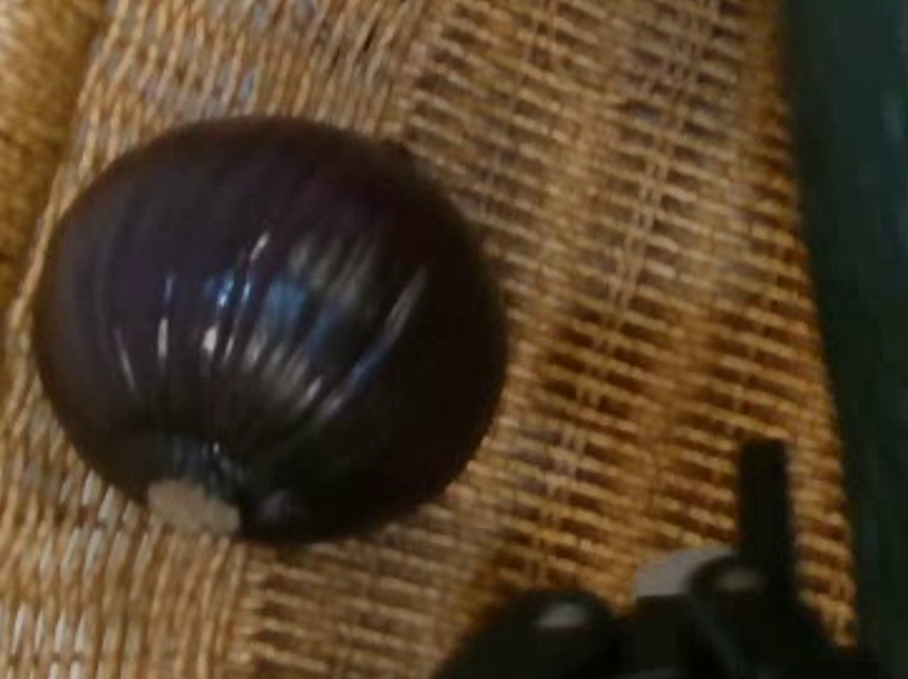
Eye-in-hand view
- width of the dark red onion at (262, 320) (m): 0.078
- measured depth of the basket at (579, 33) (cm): 31.6
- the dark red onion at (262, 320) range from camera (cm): 24.4
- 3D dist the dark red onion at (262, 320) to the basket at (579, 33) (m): 0.102
